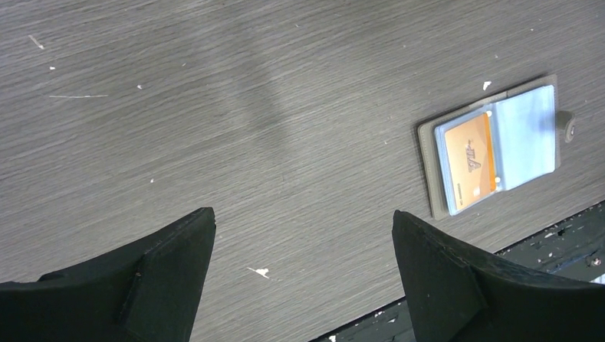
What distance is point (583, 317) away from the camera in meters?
0.049

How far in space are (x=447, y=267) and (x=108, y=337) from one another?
0.084 meters

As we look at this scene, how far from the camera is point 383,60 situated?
0.943 feet

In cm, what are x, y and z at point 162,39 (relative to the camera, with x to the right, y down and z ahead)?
(-10.2, -9.7, 24.4)

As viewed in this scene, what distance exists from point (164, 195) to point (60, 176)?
75mm

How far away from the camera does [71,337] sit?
61 mm

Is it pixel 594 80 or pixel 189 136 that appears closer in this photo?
pixel 189 136

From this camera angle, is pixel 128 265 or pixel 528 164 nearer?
pixel 128 265

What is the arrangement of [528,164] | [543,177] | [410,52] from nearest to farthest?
[410,52] < [528,164] < [543,177]

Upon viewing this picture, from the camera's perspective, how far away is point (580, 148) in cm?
36.7

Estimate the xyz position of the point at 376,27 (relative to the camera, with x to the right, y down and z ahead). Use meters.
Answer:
(0.062, -0.122, 0.279)

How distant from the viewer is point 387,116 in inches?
11.86

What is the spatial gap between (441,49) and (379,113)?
8.1 cm

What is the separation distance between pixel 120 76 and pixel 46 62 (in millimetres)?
47

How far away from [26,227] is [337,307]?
0.280 meters

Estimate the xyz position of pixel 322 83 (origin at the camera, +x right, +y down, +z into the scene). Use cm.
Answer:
(1.7, -7.4, 28.0)

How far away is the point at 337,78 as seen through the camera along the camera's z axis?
28.2cm

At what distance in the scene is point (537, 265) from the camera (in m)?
0.399

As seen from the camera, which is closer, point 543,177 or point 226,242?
point 226,242

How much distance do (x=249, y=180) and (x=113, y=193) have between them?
0.352 feet

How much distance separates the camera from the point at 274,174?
29.0 cm

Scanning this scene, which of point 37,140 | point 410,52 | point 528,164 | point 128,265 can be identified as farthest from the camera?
point 528,164

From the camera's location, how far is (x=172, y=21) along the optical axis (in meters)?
0.242
